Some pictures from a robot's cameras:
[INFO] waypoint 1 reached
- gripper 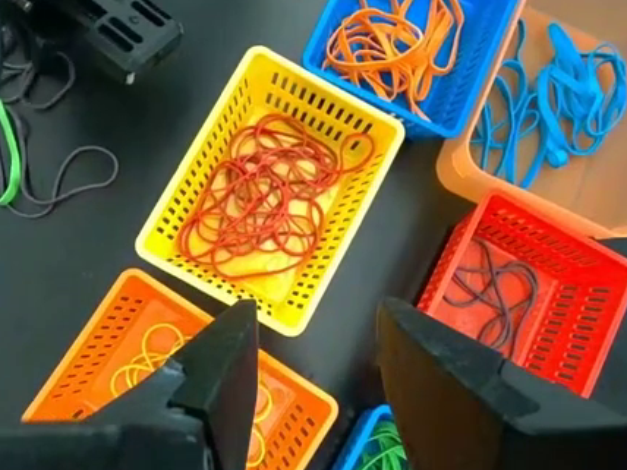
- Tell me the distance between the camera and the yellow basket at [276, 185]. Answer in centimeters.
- 34.2 cm
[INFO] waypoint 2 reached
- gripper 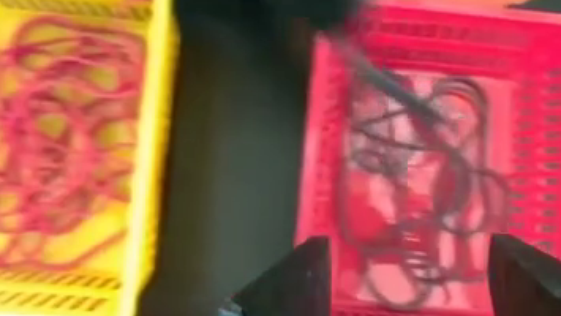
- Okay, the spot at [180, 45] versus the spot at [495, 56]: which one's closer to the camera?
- the spot at [495, 56]
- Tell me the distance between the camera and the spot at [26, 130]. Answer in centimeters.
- 27.5 cm
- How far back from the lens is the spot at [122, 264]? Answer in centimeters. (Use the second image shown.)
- 26.4 cm
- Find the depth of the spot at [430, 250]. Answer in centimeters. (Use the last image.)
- 25.1 cm
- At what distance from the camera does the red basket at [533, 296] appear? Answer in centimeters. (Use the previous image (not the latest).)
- 36.7 cm
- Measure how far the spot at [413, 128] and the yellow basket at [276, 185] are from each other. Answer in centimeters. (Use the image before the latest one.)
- 10.1 cm
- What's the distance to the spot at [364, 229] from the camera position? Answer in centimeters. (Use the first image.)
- 35.9 cm
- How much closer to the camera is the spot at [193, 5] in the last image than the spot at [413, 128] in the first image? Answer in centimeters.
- 5.1 cm
